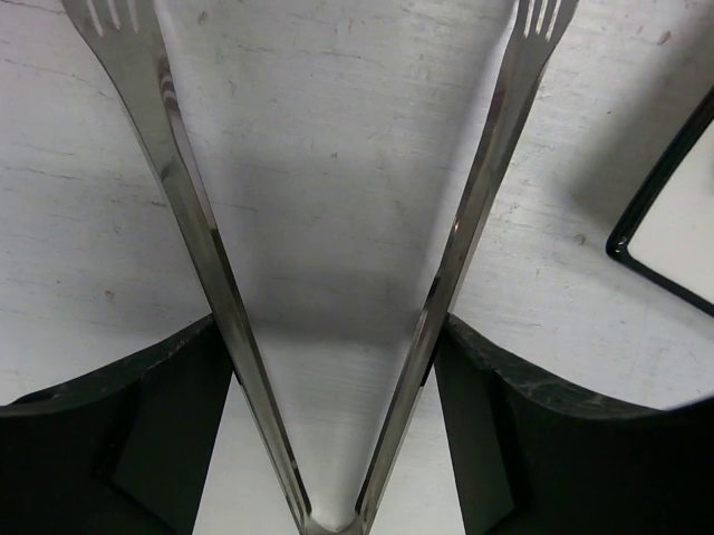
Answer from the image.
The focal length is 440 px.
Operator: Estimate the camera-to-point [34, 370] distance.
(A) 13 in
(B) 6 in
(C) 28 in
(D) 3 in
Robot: B
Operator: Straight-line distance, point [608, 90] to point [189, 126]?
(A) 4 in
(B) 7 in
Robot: A
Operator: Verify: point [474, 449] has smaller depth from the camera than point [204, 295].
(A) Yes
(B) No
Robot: A
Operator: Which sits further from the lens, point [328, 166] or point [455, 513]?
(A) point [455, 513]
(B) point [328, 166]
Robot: A
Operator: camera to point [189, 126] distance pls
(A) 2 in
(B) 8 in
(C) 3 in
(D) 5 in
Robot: D
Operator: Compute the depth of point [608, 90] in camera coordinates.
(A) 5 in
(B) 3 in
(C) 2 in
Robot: A
